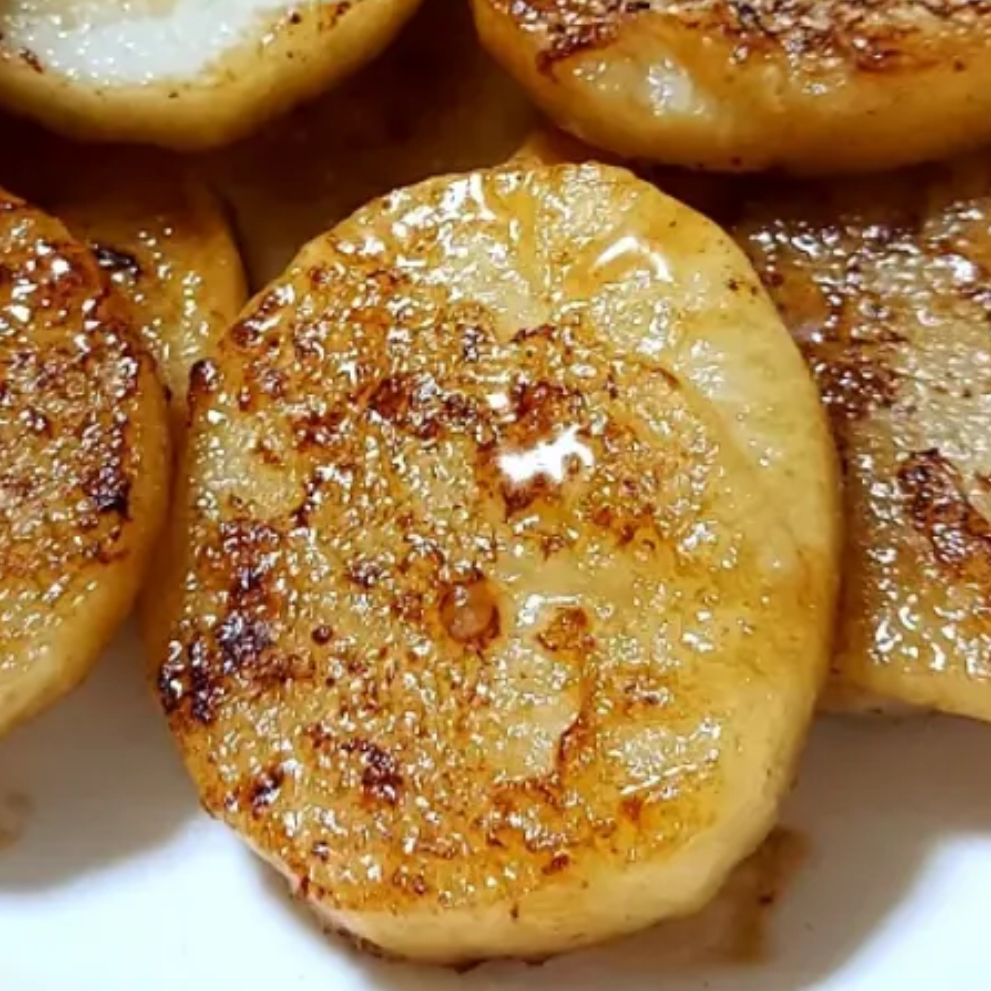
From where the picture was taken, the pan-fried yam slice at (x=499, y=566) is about 24.2 centimetres away.
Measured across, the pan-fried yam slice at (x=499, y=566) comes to 5.0 centimetres.
